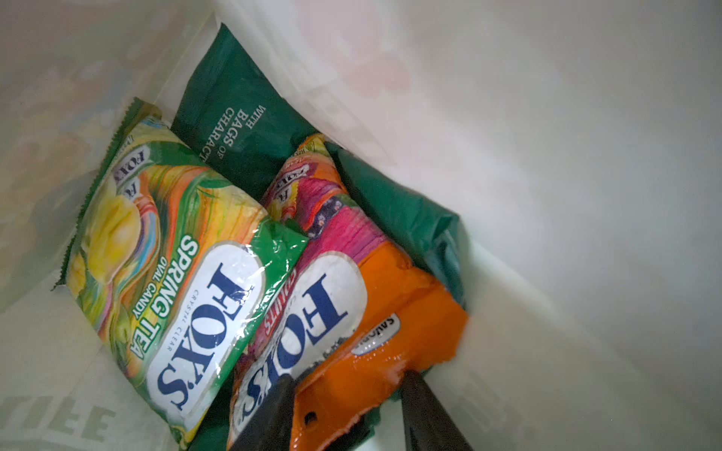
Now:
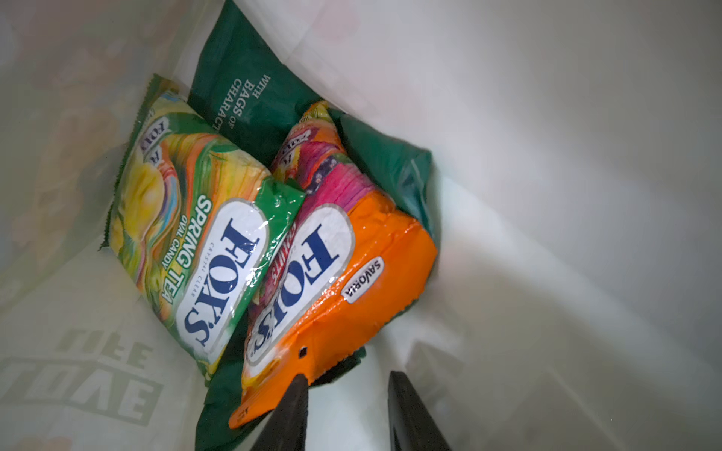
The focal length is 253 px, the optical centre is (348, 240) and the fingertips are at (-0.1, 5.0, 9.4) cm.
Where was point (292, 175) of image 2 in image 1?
[290, 214]
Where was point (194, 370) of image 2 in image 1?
[165, 435]
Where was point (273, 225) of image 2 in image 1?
[270, 272]
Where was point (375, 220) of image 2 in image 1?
[391, 276]
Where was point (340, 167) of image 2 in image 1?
[346, 211]
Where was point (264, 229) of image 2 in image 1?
[259, 276]
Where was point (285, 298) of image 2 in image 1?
[281, 358]
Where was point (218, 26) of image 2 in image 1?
[210, 53]
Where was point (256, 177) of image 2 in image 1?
[252, 218]
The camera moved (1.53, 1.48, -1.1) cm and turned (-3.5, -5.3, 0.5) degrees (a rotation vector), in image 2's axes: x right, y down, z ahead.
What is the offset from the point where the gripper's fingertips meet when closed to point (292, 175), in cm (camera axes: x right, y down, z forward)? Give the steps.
Match in image 1: (290, 214)
Lens distortion: small, but non-square pixels can throw off triangulation
Depth by eye ~ 13.7 cm
Right of the camera ~ -3.0 cm
Down from the camera ~ -3.3 cm
Offset = (right, down, depth) - fingertips = (-3.0, -3.3, 13.7) - (-0.1, 5.0, 9.4) = (-2.9, -8.3, 4.3) cm
Would closing now pinch that exact spot? no
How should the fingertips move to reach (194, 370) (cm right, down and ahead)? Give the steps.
Match in image 1: (165, 435)
Lens distortion: small
Corrected for the turn = (165, 435) rotated by (3.5, 5.3, -0.5) degrees = (207, 403)
Shift in y = 403 - 370 = 33 px
Pixels from centre = 403 - 240 = 163 px
Depth = (focal length * move down - pixels from centre * move ahead) / shift = (253 * 1.48 - 163 * (-1.1)) / 33 = (374.44 - (-179.3)) / 33 = 553.74 / 33 = 16.8 cm
Right of the camera ~ -10.2 cm
Down from the camera ~ 8.0 cm
Offset = (right, down, depth) - fingertips = (-10.2, 8.0, 16.8) - (-0.1, 5.0, 9.4) = (-10.1, 3.0, 7.4) cm
Would closing now pinch that exact spot? no
